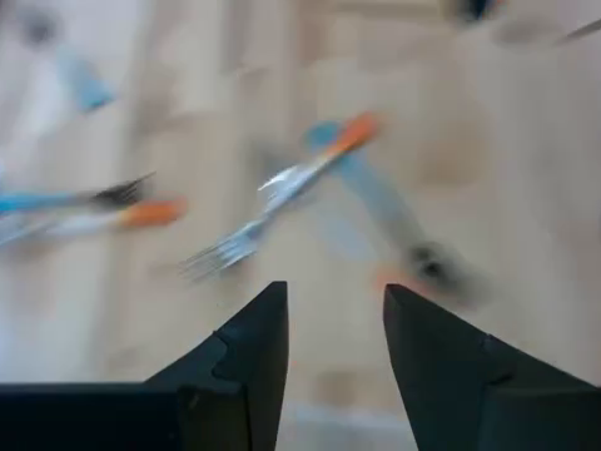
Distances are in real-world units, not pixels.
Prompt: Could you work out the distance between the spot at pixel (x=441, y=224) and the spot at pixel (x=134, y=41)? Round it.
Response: 38cm

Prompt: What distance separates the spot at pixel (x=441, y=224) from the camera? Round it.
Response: 31cm

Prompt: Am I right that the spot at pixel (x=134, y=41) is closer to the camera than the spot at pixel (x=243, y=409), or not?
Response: no

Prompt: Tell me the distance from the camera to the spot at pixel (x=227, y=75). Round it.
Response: 41cm

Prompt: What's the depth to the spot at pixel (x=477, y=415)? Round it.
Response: 6cm

